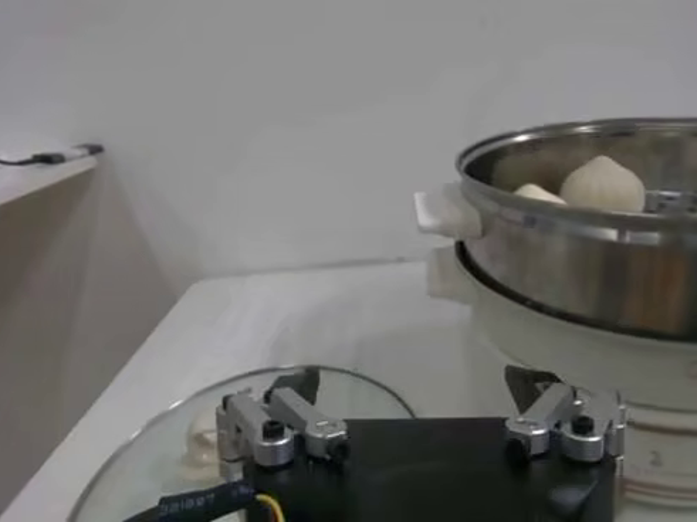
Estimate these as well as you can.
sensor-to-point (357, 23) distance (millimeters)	596
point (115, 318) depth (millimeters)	807
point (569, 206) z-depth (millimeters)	248
